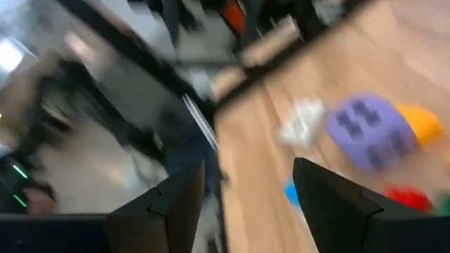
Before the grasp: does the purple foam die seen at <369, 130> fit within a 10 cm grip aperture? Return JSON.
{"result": true}
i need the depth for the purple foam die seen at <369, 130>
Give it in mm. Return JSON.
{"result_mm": 280}
